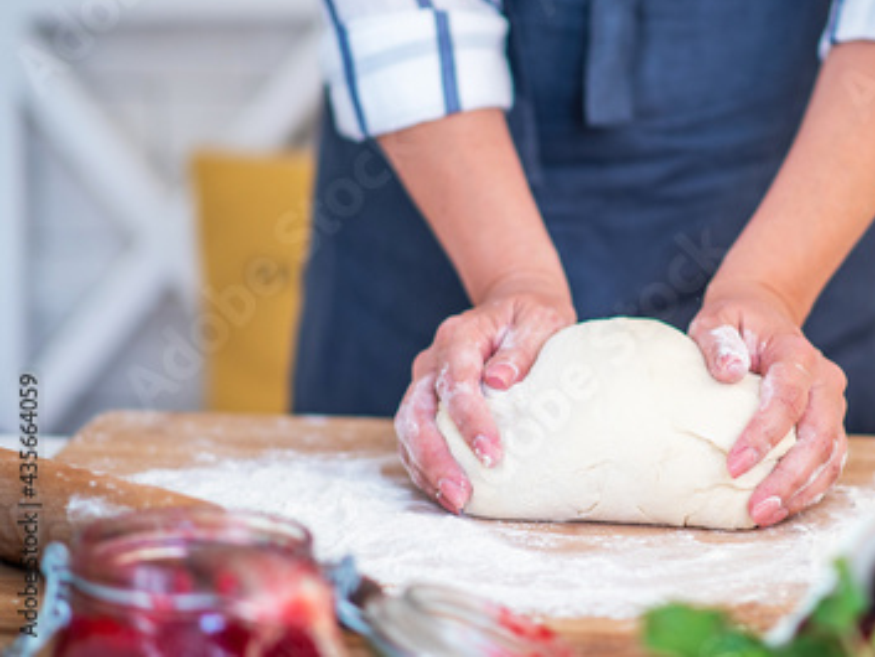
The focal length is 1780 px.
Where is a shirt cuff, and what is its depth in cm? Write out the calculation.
Pixel: (415, 70)
Edge pixels: (328, 85), (504, 53)
Apparent size = √((504 - 328)² + (85 - 53)²) = 179 px
Real size ≈ 11.6 cm
Depth = focal length × real size / apparent size = 1780 × 11.6 / 179 = 115.4 cm
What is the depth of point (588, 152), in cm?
129.1
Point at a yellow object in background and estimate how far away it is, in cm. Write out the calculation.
Pixel: (251, 273)
Edge pixels: (246, 410), (254, 157)
Apparent size = √((254 - 246)² + (410 - 157)²) = 253 px
Real size ≈ 30.1 cm
Depth = focal length × real size / apparent size = 1780 × 30.1 / 253 = 211.8 cm
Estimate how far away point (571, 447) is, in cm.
100.2
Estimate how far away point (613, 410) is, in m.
1.005
